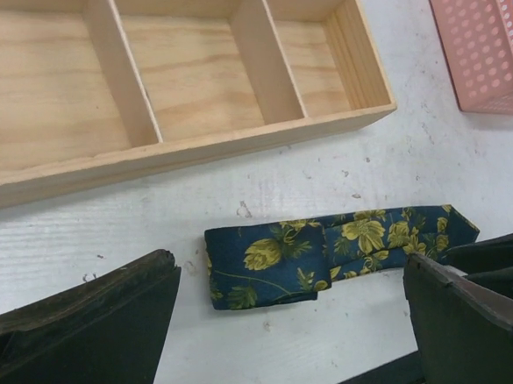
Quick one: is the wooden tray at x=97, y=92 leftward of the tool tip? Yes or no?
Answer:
yes
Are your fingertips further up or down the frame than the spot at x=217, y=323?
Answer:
In the frame, the fingertips appear further up.
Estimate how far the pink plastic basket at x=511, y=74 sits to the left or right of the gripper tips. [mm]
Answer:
Close to 253 mm to the right.
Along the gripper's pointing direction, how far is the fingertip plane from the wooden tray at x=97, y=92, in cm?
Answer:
Something like 13 cm.
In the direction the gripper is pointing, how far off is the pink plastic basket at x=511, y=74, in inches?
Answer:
About 13 in.
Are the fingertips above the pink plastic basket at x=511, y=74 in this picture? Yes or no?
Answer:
No.
